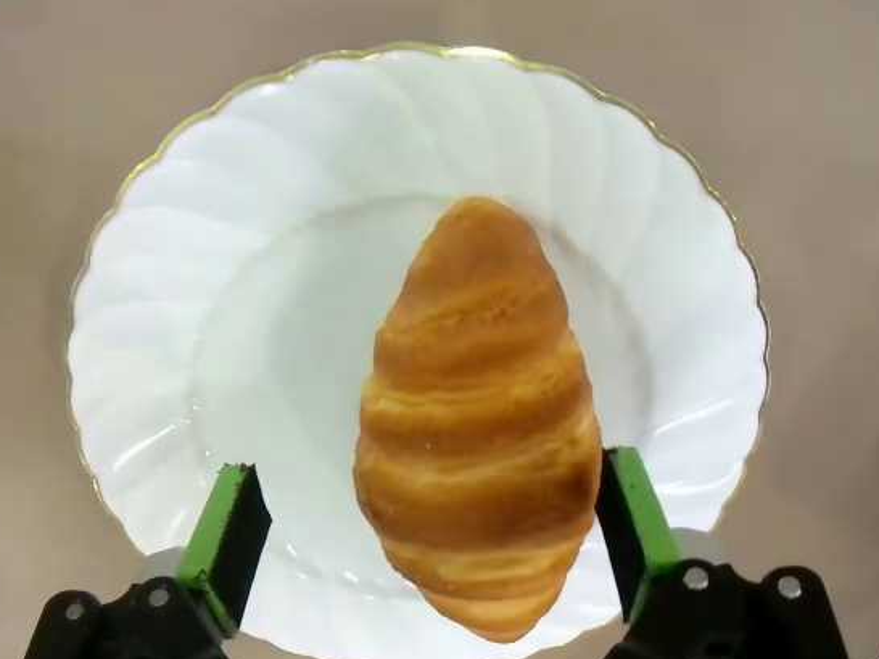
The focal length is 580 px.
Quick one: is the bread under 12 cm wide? Yes
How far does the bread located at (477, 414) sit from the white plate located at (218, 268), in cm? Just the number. 8.1
